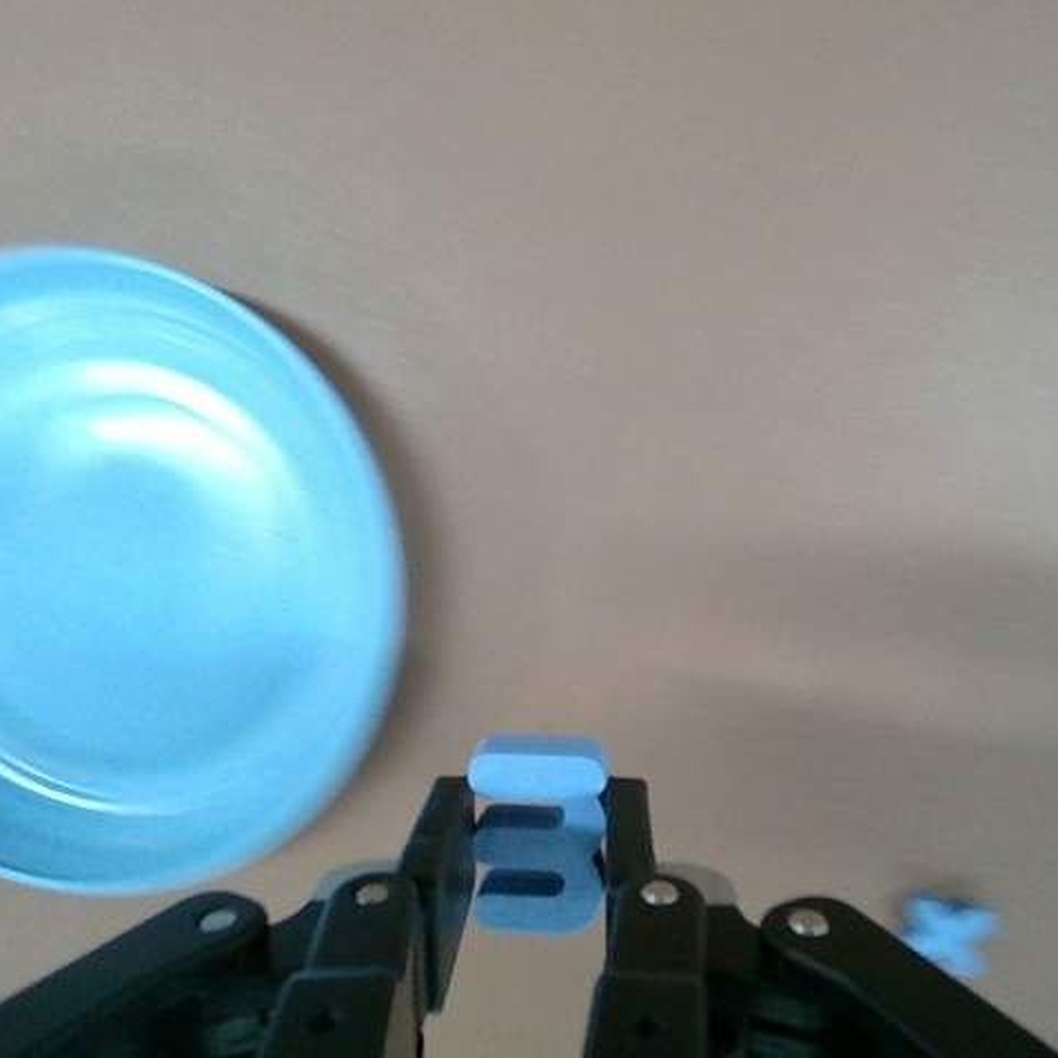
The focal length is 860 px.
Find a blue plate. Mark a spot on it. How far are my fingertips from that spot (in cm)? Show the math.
Where the fingertips would meet: at (536, 860), depth ≈ 16.4 cm
Blue plate: at (143, 580), depth ≈ 27.9 cm
Ahead = object depth - fingertip depth = 27.9 - 16.4 = 11.5 cm
Right of the fingertips ≈ -13.6 cm
Down from the fingertips ≈ -4.8 cm
Total distance = sqrt(ahead^2 + right^2 + down^2) = sqrt(11.5^2 + (-13.6)^2 + (-4.8)^2) = 18.4 cm
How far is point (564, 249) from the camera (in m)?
0.271
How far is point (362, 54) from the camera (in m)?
0.267
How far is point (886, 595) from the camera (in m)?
0.278
